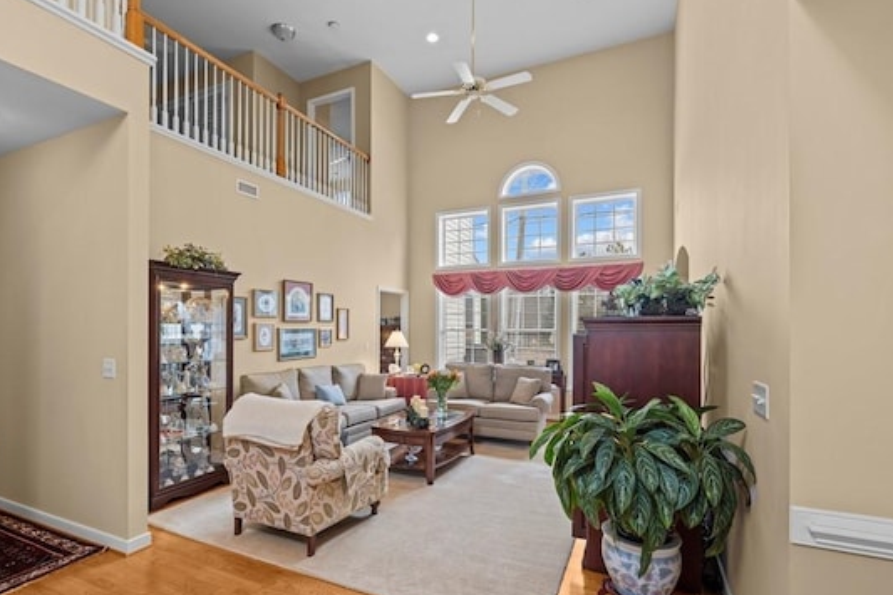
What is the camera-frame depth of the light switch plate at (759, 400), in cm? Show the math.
Opposite edges: (760, 382), (760, 418)
Physical size across the view ≈ 15.1 cm
Size in the image = 418 - 382 = 36 px
Focal length ≈ 460 px
Distance from the camera = focal length * physical size / size in the image = 460 * 15.1 / 36 = 192.9 cm
